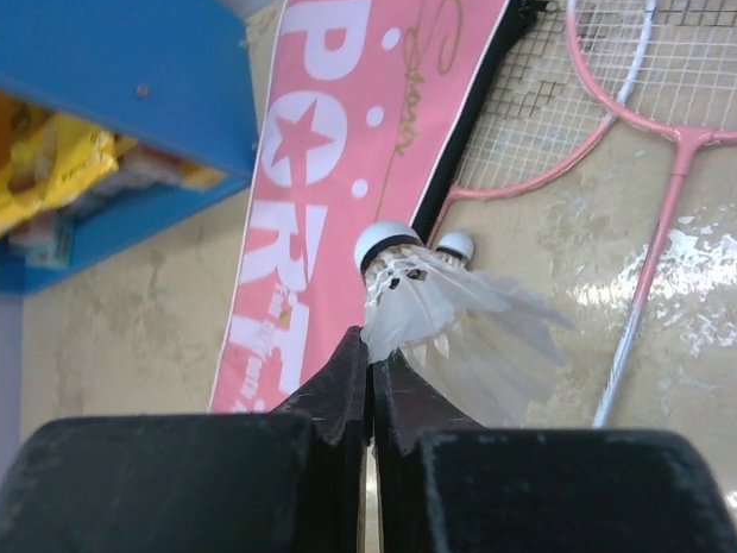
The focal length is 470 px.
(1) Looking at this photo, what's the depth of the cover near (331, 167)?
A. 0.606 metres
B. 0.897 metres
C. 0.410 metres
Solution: C.
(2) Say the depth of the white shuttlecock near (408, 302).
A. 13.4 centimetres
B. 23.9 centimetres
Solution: A.
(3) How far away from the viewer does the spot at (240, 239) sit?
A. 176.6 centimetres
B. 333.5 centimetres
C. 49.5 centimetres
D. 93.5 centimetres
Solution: C.
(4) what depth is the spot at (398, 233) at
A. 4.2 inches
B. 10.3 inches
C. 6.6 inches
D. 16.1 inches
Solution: C.
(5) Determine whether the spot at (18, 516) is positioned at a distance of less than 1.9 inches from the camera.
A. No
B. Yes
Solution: B.
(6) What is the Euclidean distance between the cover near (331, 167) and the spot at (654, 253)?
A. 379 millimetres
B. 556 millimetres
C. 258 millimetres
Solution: C.
